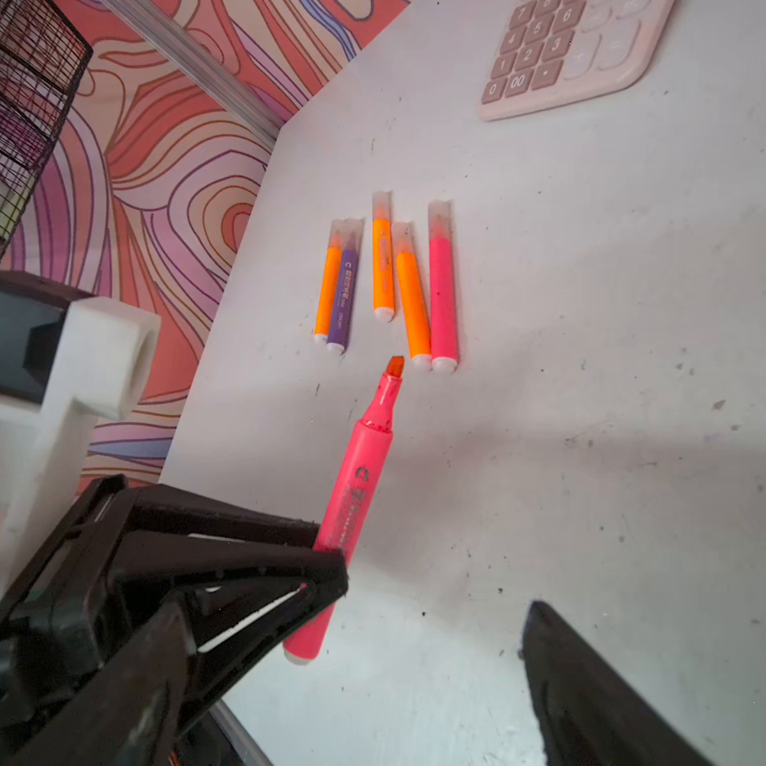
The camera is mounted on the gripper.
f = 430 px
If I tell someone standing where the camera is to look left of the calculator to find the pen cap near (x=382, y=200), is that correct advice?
Yes.
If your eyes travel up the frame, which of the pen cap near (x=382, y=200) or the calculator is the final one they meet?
The calculator.
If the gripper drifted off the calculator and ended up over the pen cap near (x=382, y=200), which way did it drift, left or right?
Left.
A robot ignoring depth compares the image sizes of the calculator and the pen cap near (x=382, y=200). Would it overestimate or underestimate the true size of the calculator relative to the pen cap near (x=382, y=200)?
Overestimate.
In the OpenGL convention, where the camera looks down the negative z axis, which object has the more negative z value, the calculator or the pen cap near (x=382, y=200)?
The pen cap.
